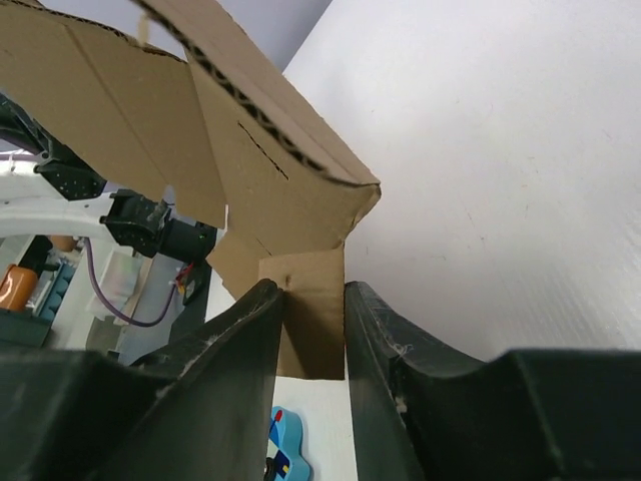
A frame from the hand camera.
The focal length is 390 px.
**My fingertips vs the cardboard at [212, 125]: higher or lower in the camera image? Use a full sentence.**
In the camera image, the fingertips appear lower than the cardboard at [212, 125].

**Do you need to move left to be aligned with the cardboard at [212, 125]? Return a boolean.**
true

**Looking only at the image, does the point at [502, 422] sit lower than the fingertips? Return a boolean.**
True.

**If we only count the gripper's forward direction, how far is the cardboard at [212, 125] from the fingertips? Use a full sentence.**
The cardboard at [212, 125] lies ahead of the gripper tips, along the gripper axis, by 1.6 inches.

